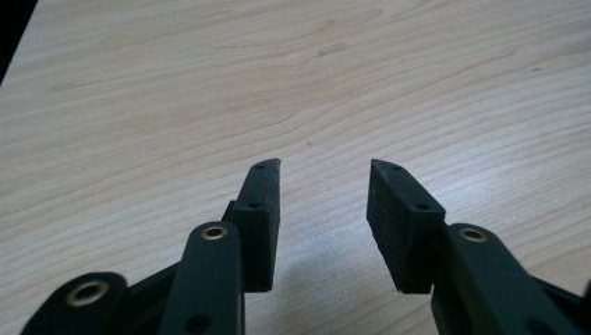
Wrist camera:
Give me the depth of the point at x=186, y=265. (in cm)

approximately 6.0 cm

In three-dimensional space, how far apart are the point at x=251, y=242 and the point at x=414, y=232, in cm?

approximately 4.1 cm

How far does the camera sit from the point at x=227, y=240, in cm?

approximately 6.8 cm

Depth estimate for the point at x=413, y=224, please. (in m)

approximately 0.073 m

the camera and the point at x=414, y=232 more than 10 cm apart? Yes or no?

no

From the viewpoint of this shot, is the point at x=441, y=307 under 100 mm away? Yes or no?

yes

